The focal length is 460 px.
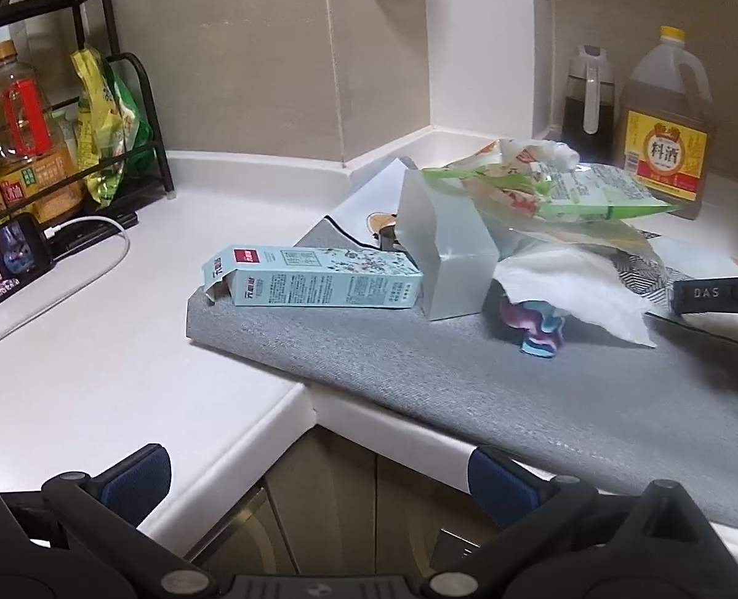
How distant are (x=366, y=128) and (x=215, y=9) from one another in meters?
0.231

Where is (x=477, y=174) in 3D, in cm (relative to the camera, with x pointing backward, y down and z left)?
(-34.4, -9.8, -8.6)

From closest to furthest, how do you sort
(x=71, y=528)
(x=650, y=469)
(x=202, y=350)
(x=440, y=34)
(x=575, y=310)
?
(x=71, y=528) → (x=650, y=469) → (x=575, y=310) → (x=202, y=350) → (x=440, y=34)

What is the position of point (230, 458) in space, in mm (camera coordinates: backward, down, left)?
(-235, 88, 76)

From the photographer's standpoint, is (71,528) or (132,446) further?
(132,446)

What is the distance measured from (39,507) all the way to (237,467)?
0.175m

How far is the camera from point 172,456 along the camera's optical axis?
23.4 centimetres

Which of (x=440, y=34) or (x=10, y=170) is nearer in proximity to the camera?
(x=10, y=170)

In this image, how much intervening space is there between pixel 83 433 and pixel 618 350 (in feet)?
1.185

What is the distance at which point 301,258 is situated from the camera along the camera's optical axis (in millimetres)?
313

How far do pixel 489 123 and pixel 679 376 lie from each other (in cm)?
42.9

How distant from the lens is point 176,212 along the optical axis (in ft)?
1.783

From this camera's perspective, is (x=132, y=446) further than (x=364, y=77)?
No

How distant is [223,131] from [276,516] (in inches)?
17.75

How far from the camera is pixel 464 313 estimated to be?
12.34 inches

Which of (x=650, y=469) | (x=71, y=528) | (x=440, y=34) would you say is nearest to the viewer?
(x=71, y=528)

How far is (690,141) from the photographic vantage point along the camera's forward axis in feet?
1.463

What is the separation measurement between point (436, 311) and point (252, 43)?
363mm

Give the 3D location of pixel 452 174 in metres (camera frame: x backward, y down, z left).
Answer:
(-0.348, -0.098, -0.067)

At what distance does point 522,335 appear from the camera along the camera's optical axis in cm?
30.0

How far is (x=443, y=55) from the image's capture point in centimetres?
54.9

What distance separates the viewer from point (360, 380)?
0.836 feet

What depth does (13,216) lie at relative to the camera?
0.409 m
